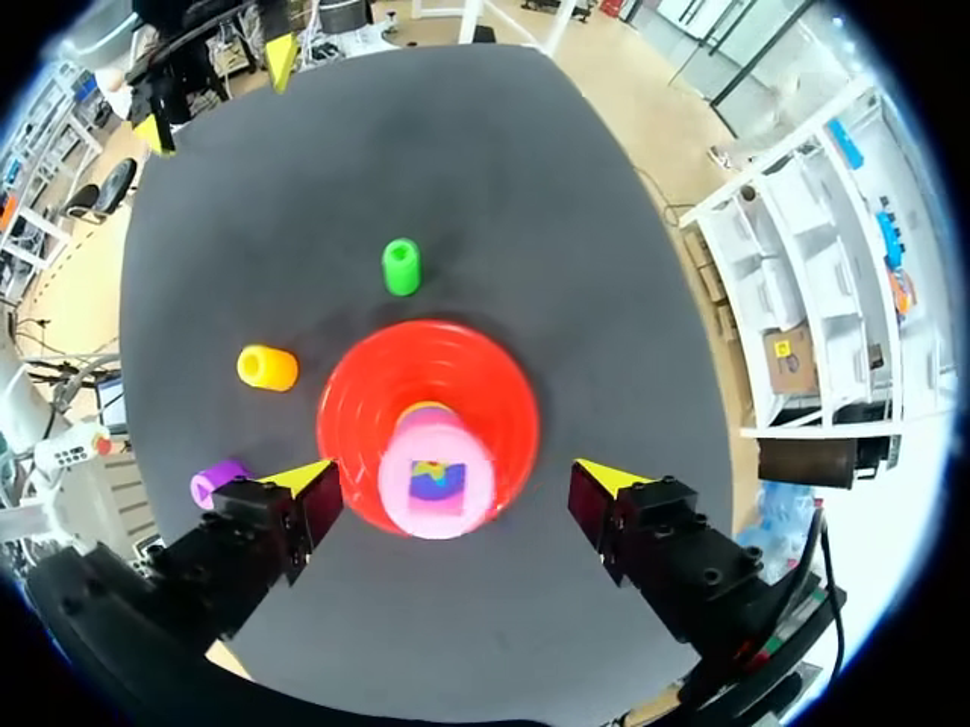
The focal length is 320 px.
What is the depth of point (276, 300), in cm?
24.7
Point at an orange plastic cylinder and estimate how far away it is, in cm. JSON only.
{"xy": [270, 367], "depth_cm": 19.6}
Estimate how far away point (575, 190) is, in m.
0.30
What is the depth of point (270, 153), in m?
0.27
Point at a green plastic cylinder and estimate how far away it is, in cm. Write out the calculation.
Position in the image: (400, 267)
Edge pixels: (382, 267), (420, 267)
Apparent size = 420 - 382 = 38 px
Actual size ≈ 2.7 cm
Depth = focal length * actual size / apparent size = 320 * 2.7 / 38 = 22.7 cm
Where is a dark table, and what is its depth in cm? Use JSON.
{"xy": [500, 182], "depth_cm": 29.0}
